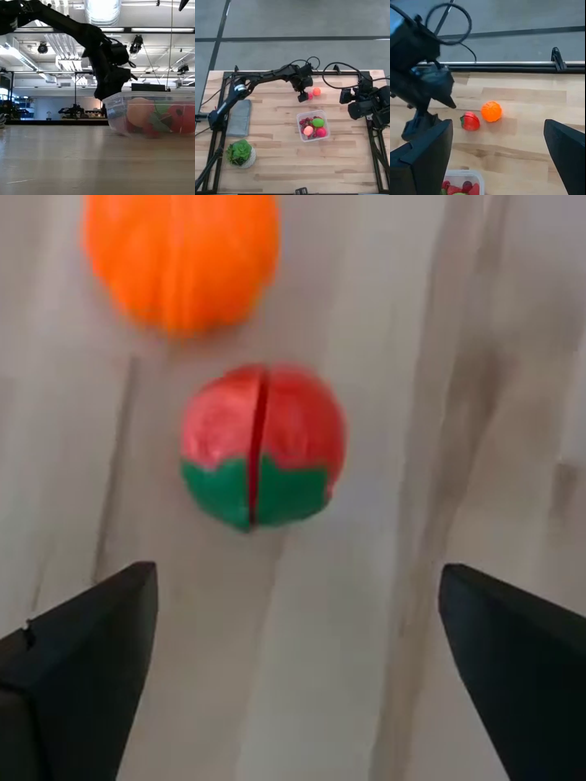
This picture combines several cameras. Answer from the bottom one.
Query: In the wrist camera image, what side-to-side and up-down translation aligns the tool tip with the red-and-green toy fruit located at column 262, row 448? Roughly is fine.
Result: 1 centimetre to the left, then 2 centimetres up
Query: Do you know how far the fingertips are from the orange toy fruit located at column 181, row 255? Roughly is fine.
Result: 8 centimetres
Query: Quick check: fingertips to the red-and-green toy fruit located at column 262, row 448, along the approach axis, how far? Roughly is fine.
Result: 2 centimetres
